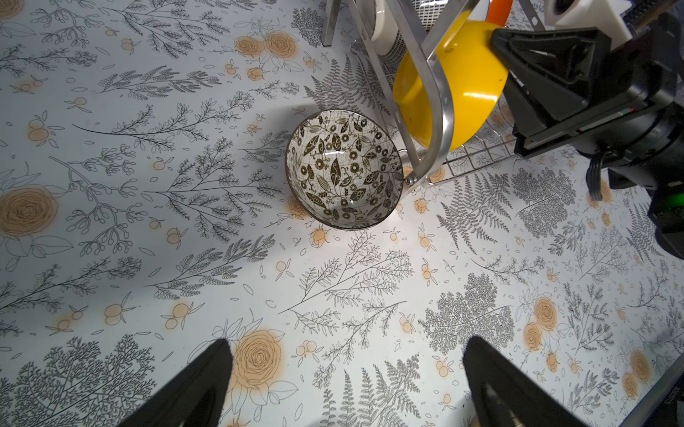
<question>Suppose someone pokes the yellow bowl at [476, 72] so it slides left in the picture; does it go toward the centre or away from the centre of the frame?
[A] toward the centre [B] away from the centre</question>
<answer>A</answer>
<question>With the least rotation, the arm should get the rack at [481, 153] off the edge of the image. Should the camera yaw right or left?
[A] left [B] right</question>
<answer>A</answer>
